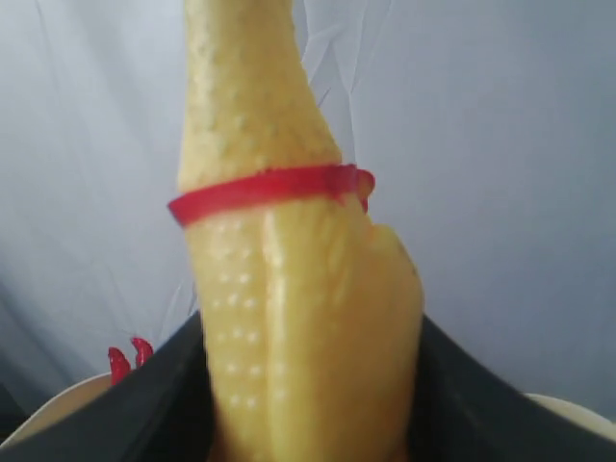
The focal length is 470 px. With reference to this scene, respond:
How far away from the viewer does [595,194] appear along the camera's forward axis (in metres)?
0.401

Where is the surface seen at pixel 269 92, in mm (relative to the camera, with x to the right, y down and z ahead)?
(-7, -21, 85)

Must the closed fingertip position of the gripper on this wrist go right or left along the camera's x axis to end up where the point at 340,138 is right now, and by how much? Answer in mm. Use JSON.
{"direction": "right", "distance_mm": 31}

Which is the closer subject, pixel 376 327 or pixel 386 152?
pixel 376 327

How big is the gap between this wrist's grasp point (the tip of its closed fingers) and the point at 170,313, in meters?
0.462

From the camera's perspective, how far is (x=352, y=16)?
1.296 ft

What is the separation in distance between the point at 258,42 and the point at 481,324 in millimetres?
435

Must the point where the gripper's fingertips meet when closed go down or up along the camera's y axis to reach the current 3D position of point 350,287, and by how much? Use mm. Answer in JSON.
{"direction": "up", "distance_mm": 19}

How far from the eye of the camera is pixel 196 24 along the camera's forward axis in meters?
0.087

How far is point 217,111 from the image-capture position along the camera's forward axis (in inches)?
3.27

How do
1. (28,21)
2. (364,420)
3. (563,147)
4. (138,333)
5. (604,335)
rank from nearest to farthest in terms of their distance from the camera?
(364,420) → (563,147) → (604,335) → (28,21) → (138,333)

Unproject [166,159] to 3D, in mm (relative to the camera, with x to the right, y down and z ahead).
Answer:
(-140, -51, 477)

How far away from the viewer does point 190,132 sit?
8.6cm

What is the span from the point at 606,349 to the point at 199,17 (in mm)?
491

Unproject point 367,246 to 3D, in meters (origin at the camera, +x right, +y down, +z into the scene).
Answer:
(0.011, 0.007, 0.084)

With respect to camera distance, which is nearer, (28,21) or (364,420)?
(364,420)

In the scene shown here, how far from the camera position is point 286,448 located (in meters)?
0.077

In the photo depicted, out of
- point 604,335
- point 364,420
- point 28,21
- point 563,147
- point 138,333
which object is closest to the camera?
point 364,420

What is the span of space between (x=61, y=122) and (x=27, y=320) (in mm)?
329

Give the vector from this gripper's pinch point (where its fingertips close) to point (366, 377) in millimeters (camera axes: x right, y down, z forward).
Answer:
(10, -4, -41)

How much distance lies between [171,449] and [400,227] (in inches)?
15.09

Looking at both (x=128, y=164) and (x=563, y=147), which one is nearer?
(x=563, y=147)

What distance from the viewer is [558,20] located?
1.208ft

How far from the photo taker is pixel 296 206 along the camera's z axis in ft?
0.261

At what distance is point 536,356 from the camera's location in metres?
0.458

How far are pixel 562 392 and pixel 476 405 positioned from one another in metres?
0.474
